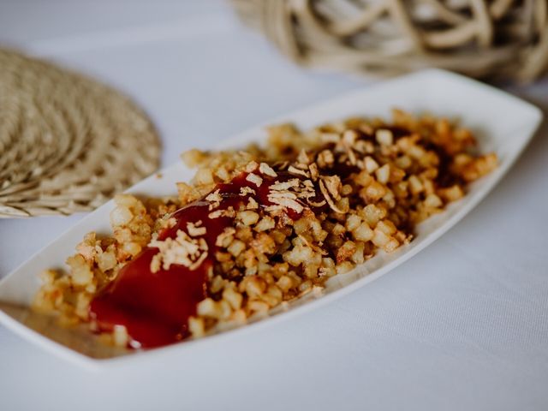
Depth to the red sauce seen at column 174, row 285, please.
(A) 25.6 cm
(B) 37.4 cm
(B) 37.4 cm
